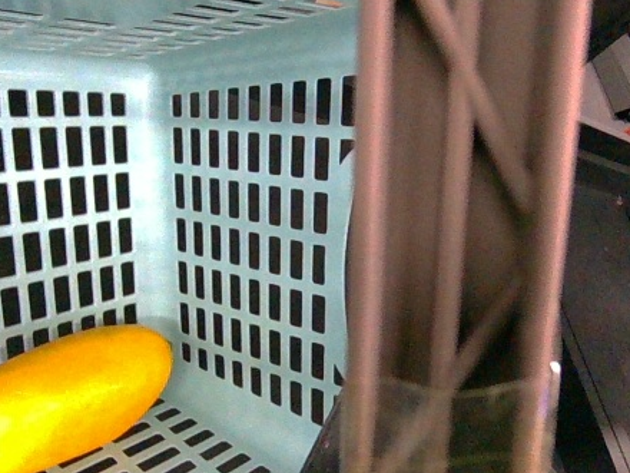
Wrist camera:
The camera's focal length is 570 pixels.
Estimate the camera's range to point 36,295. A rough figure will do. 12 inches.
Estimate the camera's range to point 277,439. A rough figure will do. 12 inches.
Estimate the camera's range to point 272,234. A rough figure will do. 12 inches.
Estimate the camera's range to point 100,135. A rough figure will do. 13 inches.
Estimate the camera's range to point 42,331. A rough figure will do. 13 inches.
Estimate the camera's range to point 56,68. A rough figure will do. 12 inches.
